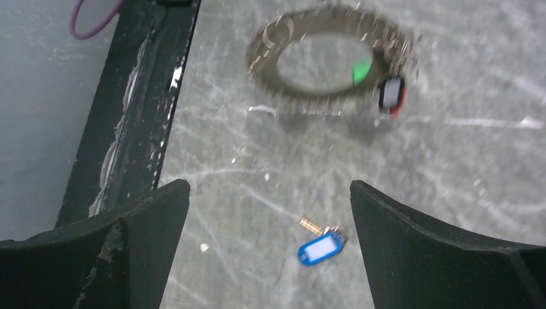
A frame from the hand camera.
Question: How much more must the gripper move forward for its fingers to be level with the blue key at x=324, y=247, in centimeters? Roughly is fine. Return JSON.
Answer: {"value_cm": 3}

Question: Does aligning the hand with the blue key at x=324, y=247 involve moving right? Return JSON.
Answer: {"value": true}

